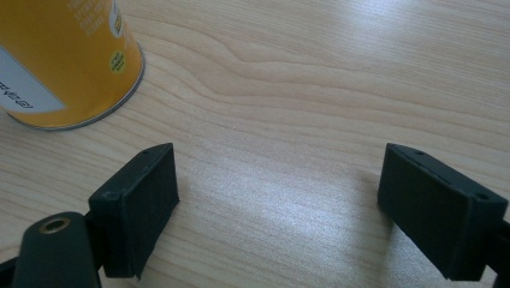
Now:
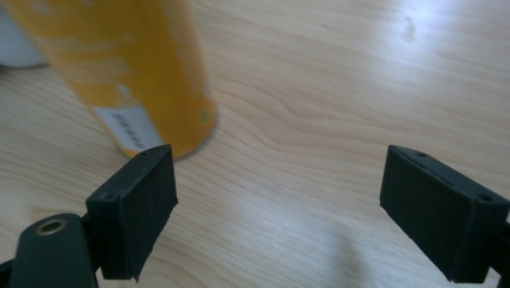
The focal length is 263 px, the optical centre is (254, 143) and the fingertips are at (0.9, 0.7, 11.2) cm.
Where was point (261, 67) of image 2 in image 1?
[200, 5]
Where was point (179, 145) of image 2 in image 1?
[90, 104]
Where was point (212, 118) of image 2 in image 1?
[136, 68]
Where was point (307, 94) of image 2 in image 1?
[256, 34]
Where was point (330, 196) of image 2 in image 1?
[282, 153]
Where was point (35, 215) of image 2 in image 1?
out of view
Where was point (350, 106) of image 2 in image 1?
[308, 46]
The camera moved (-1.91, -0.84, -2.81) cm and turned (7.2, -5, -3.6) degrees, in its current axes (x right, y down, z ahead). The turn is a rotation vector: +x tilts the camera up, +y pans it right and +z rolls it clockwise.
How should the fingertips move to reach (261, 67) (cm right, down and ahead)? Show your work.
In image 1: (200, 5)
Lens distortion: small
Without the rotation = (200, 5) rotated by (-7.2, 5, 3.6) degrees = (233, 44)
Parallax in x = 233 - 261 = -28 px
Pixels from centre = 233 - 254 = -21 px
Depth = (focal length * move right - pixels from centre * move ahead) / parallax = (263 * (-1.91) - (-21) * (-2.81)) / (-28) = (-502.33 - 59.01) / (-28) = -561.34 / (-28) = 20.0 cm
Right of the camera = (x - centre x) * depth / focal length = (261 - 254) * 20.0 / 263 = 0.5 cm
Down from the camera = (y - centre y) * depth / focal length = (67 - 143) * 20.0 / 263 = -5.8 cm
From the fingertips = (right, down, depth) - fingertips = (0.5, -5.8, 20.0) - (0.9, 0.7, 11.2) = (-0.4, -6.5, 8.8) cm
Between the fingers? no
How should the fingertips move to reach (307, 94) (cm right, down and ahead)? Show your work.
In image 1: (256, 34)
Lens distortion: small
Without the rotation = (256, 34) rotated by (-7.2, 5, 3.6) degrees = (284, 72)
Parallax in x = 284 - 307 = -23 px
Pixels from centre = 284 - 254 = 30 px
Depth = (focal length * move right - pixels from centre * move ahead) / parallax = (263 * (-1.91) - 30 * (-2.81)) / (-23) = (-502.33 - (-84.3)) / (-23) = -418.03 / (-23) = 18.2 cm
Right of the camera = (x - centre x) * depth / focal length = (307 - 254) * 18.2 / 263 = 3.7 cm
Down from the camera = (y - centre y) * depth / focal length = (94 - 143) * 18.2 / 263 = -3.4 cm
From the fingertips = (right, down, depth) - fingertips = (3.7, -3.4, 18.2) - (0.9, 0.7, 11.2) = (2.8, -4.1, 7.0) cm
Between the fingers? no
